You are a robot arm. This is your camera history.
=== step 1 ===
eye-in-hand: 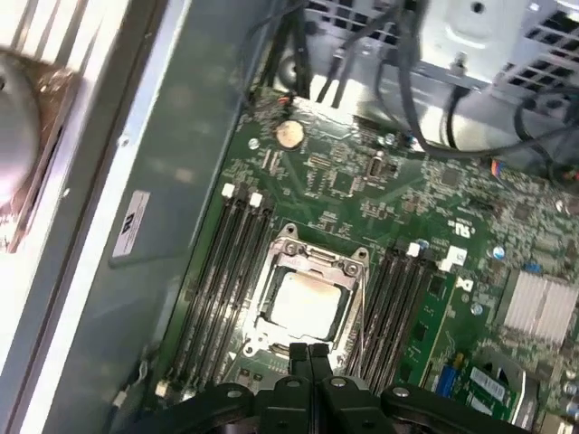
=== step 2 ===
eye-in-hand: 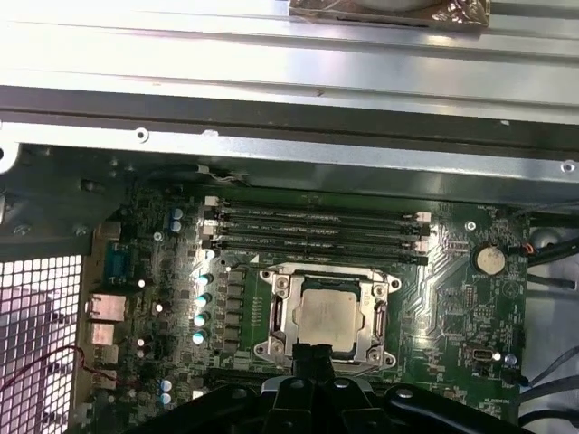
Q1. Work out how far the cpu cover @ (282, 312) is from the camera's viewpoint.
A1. 25.7 centimeters

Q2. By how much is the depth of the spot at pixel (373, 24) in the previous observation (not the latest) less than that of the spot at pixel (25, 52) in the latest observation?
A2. 4.2 centimeters

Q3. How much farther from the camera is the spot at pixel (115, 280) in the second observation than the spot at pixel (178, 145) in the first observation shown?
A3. 7.8 centimeters

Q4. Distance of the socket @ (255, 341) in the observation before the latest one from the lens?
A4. 26.1 centimeters

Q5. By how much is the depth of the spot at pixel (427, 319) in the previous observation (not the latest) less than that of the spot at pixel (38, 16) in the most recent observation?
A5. 5.2 centimeters

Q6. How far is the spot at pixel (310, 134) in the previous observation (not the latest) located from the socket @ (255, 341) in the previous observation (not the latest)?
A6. 15.7 centimeters

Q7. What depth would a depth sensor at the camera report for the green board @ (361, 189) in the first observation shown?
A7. 26.5 centimeters

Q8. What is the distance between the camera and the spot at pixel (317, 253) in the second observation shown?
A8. 26.1 centimeters

